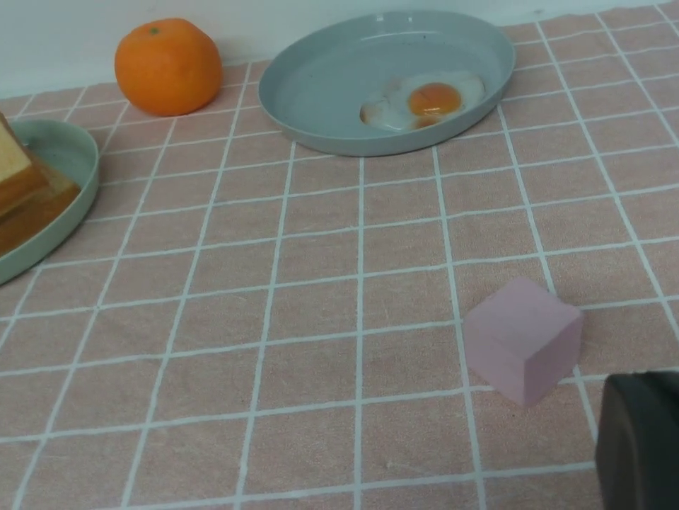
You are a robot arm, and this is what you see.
Which of the pale pink cube seen at (521, 338) and the surface at (661, 477) is at the front, depth-wise?
The surface at (661, 477).
The surface at (88, 134): more than 900 millimeters from the lens or not? Answer yes or no.
No.
The surface at (360, 455) is how far from the pale pink cube seen at (521, 338)?
81 millimeters.
What depth would a depth sensor at the camera report for the surface at (431, 31)?
516 millimeters.
Let me know the depth of the surface at (58, 412).
312 millimeters.
What's the camera depth reading for the surface at (356, 270)?
343 millimeters.
In this photo, does the surface at (360, 455) lie less than 390 millimeters from the point the shot was taken from? Answer yes or no.
Yes.
